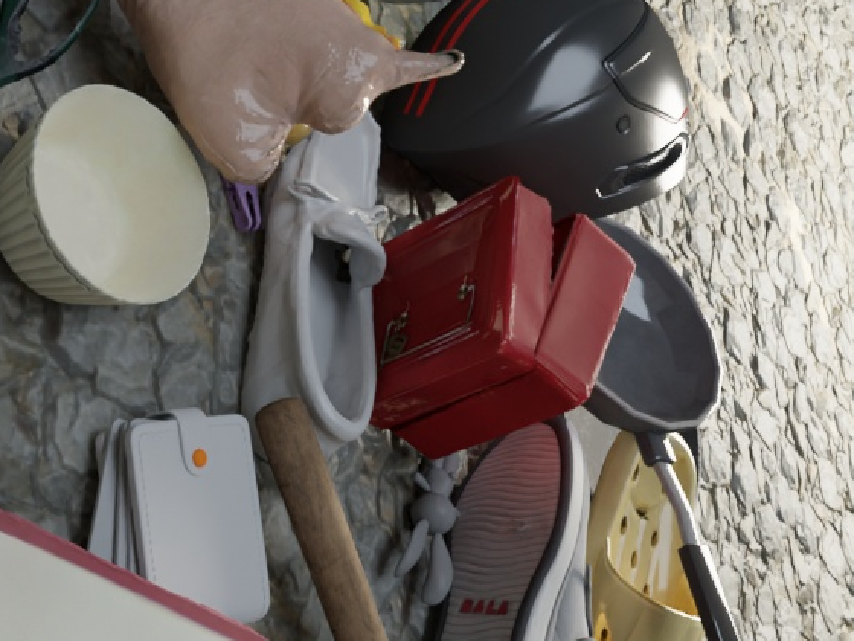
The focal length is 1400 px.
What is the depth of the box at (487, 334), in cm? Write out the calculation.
Opposite edges: (503, 179), (501, 437)
Real span parallel to the image plane ≈ 16.1 cm
Span in pixels = sqrt((503 - 501)^2 + (437 - 179)^2) = 258 px
Distance from the camera = focal length * real span / span in pixels = 1400 * 16.1 / 258 = 87.4 cm
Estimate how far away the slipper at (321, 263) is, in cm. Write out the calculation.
Opposite edges: (363, 116), (328, 451)
Real span parallel to the image plane ≈ 20.7 cm
Span in pixels = sqrt((363 - 328)^2 + (451 - 116)^2) = 337 px
Distance from the camera = focal length * real span / span in pixels = 1400 * 20.7 / 337 = 86.0 cm
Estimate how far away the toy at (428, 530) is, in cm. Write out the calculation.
Opposite edges: (444, 457), (429, 606)
Real span parallel to the image plane ≈ 9.6 cm
Span in pixels = sqrt((444 - 429)^2 + (606 - 457)^2) = 150 px
Distance from the camera = focal length * real span / span in pixels = 1400 * 9.6 / 150 = 89.6 cm
